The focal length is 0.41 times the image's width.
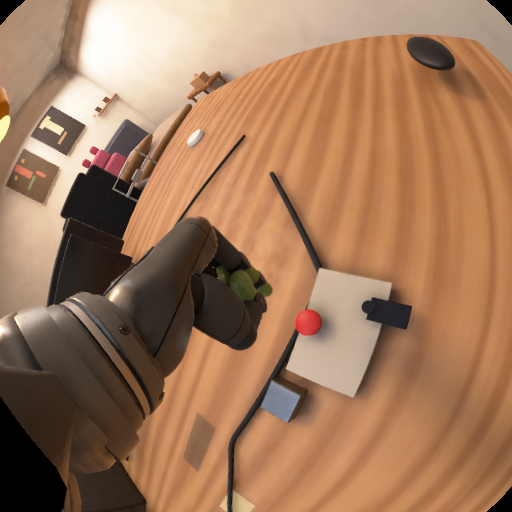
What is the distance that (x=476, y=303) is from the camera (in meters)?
0.158

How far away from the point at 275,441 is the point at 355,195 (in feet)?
1.454

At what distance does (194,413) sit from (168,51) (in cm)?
310.1

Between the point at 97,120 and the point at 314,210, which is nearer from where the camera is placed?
the point at 314,210

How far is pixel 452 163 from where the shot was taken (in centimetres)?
21.5

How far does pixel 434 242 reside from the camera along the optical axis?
0.220 m

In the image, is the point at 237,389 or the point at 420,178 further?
the point at 237,389

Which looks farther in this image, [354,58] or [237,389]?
[354,58]

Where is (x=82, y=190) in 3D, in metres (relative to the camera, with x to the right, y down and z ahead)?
(-1.245, -0.470, 1.072)

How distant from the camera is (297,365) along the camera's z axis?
265 mm

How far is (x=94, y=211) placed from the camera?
1180 millimetres

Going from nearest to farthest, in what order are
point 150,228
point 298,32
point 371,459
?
point 371,459 → point 150,228 → point 298,32

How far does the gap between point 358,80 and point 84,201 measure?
1.688 meters

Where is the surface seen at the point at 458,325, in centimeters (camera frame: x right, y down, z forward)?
(26.5, 9.1, 16.8)

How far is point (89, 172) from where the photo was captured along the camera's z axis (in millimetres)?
1083

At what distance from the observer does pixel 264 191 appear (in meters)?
0.443

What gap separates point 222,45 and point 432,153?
2.393m

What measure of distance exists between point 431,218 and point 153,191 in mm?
1041

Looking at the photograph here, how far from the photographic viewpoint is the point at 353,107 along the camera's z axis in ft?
1.212

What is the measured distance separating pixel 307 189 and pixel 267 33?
2.091 meters

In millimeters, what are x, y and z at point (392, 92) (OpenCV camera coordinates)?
(331, -397, 314)

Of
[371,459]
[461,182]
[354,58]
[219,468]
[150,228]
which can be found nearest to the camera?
[371,459]

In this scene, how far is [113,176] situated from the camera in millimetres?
1241
